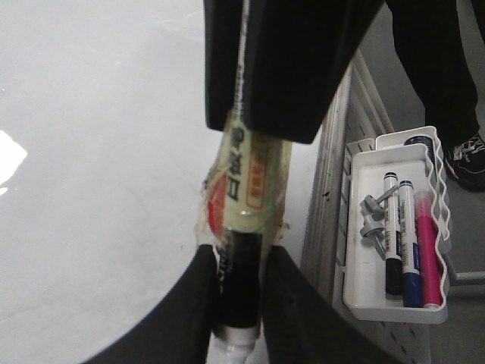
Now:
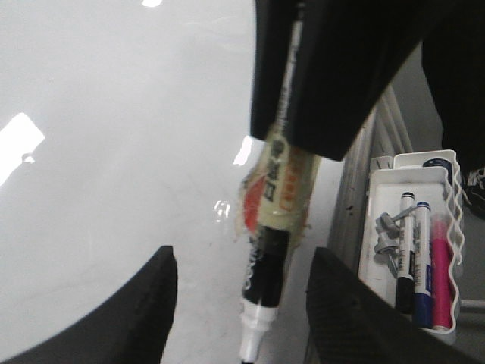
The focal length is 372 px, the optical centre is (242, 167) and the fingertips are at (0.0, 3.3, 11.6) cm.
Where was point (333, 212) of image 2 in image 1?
[310, 201]
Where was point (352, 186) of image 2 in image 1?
[328, 172]
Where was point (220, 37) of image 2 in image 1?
[191, 31]
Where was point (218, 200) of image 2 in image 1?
[189, 200]
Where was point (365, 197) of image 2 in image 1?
[341, 181]
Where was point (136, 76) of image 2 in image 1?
[94, 78]
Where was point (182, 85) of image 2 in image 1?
[144, 83]
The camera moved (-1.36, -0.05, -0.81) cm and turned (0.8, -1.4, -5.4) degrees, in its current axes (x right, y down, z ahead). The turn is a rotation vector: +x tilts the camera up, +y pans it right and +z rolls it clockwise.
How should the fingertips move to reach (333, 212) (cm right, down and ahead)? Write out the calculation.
Same point in image 1: (310, 201)
Lens distortion: small
With the camera's turn undone = (310, 201) rotated by (-0.8, 1.4, 5.4) degrees = (316, 213)
Parallax in x = 316 - 333 = -17 px
Pixels from centre = 316 - 242 = 74 px
Depth = (focal length * move right - pixels from centre * move ahead) / parallax = (372 * (-1.36) - 74 * (-0.81)) / (-17) = (-505.92 - (-59.94)) / (-17) = -445.98 / (-17) = 26.2 cm
Right of the camera = (x - centre x) * depth / focal length = (333 - 242) * 26.2 / 372 = 6.4 cm
Down from the camera = (y - centre y) * depth / focal length = (212 - 167) * 26.2 / 372 = 3.2 cm
From the fingertips = (right, down, depth) - fingertips = (6.4, 3.2, 26.2) - (0.0, 3.3, 11.6) = (6.4, -0.1, 14.6) cm
Would the fingertips close on that exact spot? no
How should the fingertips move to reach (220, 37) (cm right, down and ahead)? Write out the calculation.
Same point in image 1: (191, 31)
Lens distortion: small
With the camera's turn undone = (191, 31) rotated by (-0.8, 1.4, 5.4) degrees = (213, 33)
Parallax in x = 213 - 220 = -7 px, too small to triangulate
Estimated depth: about 30.9 cm
Right of the camera = (x - centre x) * depth / focal length = (220 - 242) * 30.9 / 372 = -1.8 cm
Down from the camera = (y - centre y) * depth / focal length = (37 - 167) * 30.9 / 372 = -10.8 cm
From the fingertips = (right, down, depth) - fingertips = (-1.8, -10.8, 30.9) - (0.0, 3.3, 11.6) = (-1.8, -14.1, 19.3) cm
Would the fingertips close on that exact spot? no
